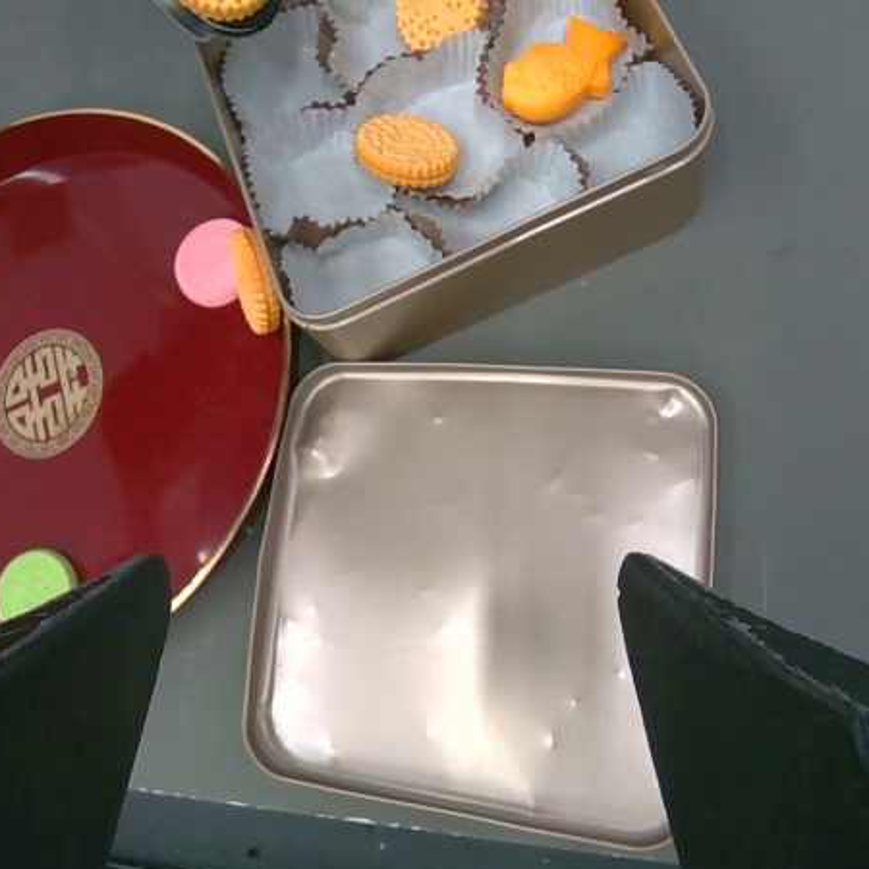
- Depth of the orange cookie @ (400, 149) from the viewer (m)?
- I'd estimate 0.345 m.
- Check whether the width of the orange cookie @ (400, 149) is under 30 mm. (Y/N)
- N
